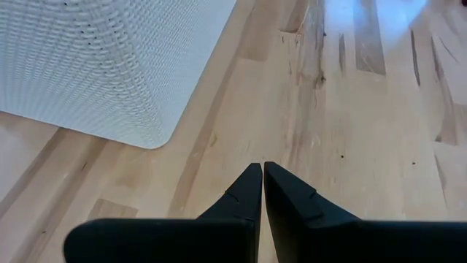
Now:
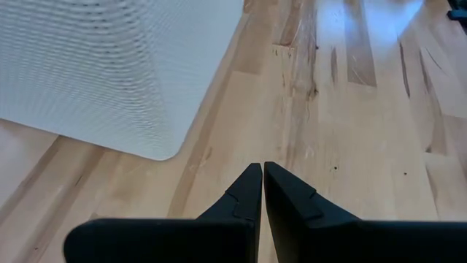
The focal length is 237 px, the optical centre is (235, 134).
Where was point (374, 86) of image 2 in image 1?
[383, 74]
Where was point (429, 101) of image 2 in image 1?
[440, 90]
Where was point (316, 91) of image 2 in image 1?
[323, 79]
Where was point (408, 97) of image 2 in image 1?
[419, 86]
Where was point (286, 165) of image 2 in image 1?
[291, 154]
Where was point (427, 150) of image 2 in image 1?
[436, 139]
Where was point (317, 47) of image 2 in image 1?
[324, 34]
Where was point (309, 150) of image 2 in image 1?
[316, 138]
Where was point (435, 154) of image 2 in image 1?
[445, 143]
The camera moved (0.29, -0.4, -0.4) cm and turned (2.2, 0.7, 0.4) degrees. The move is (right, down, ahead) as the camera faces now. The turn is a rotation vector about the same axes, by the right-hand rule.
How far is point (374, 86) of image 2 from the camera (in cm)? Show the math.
In image 1: (383, 74)
Lens distortion: small
Without the rotation = (383, 74) rotated by (-2.2, -0.7, -0.4) degrees = (377, 83)
Disparity in x = 377 - 374 = 3 px, too small to triangulate
Estimated depth ~ 35.2 cm
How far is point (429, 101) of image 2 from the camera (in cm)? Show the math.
In image 1: (440, 90)
Lens distortion: small
Without the rotation = (440, 90) rotated by (-2.2, -0.7, -0.4) degrees = (433, 98)
Disparity in x = 433 - 429 = 4 px, too small to triangulate
Estimated depth ~ 33.9 cm
